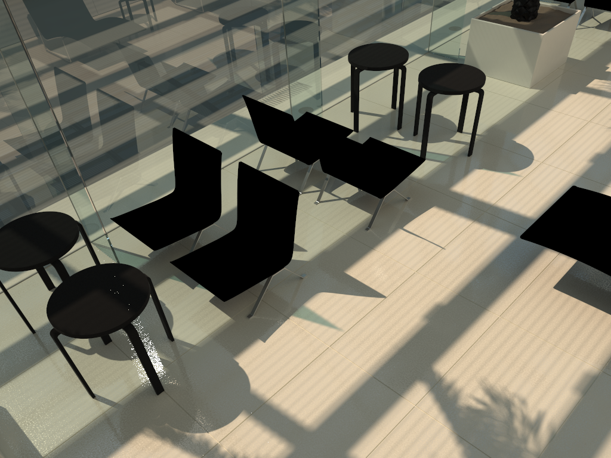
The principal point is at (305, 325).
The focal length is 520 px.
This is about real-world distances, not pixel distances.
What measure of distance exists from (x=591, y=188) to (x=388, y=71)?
3.40m

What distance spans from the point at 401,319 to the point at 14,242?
3.07m

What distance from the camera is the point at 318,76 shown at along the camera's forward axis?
5.61 meters

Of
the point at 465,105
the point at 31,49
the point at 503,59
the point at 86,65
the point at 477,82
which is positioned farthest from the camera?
the point at 503,59

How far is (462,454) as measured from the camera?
11.2 feet

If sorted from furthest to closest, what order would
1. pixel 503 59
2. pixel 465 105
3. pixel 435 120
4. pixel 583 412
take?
1. pixel 503 59
2. pixel 435 120
3. pixel 465 105
4. pixel 583 412

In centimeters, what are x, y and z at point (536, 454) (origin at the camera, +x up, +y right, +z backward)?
(-84, 150, -339)

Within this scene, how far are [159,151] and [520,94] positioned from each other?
4.62 meters

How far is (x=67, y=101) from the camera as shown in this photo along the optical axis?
4.33 m

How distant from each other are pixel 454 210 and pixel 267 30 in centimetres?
270

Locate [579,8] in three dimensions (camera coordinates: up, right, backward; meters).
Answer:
(5.17, 4.46, -8.48)

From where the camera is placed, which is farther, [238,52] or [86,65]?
[238,52]

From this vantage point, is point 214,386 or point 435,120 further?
point 435,120

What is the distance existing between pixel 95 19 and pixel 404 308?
3408mm

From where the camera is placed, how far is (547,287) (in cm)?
438

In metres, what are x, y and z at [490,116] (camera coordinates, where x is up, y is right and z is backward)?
(2.54, 2.25, -6.32)

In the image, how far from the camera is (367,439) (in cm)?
353

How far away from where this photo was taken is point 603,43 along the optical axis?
24.7 ft

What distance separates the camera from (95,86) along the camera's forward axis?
4431 millimetres

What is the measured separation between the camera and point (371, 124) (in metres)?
6.37

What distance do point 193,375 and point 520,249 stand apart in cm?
308

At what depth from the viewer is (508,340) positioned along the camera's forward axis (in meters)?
4.02
